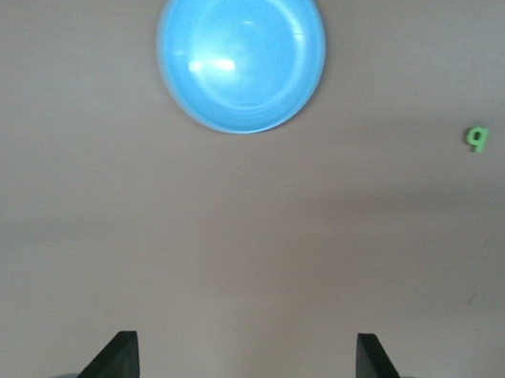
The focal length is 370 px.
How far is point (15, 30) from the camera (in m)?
0.472
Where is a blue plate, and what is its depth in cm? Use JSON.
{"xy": [241, 43], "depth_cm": 46.5}
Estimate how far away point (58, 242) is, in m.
0.562
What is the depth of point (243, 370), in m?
0.626
